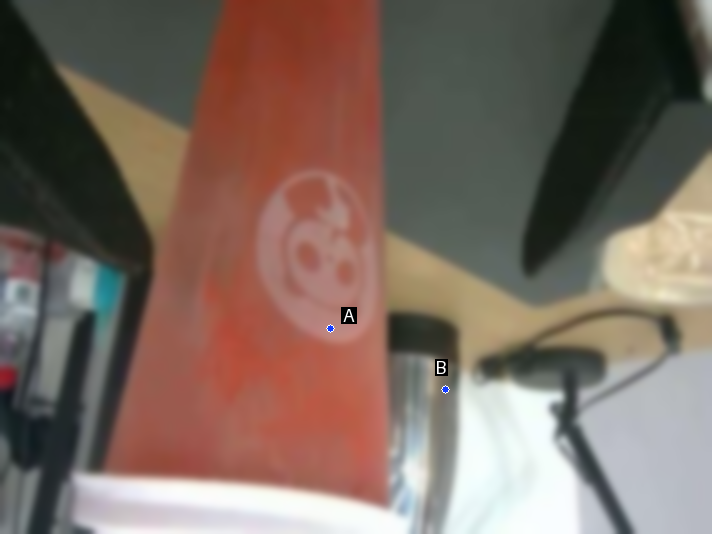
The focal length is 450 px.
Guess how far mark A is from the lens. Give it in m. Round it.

about 0.11 m

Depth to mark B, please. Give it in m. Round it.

about 0.59 m

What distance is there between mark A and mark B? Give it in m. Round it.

about 0.51 m

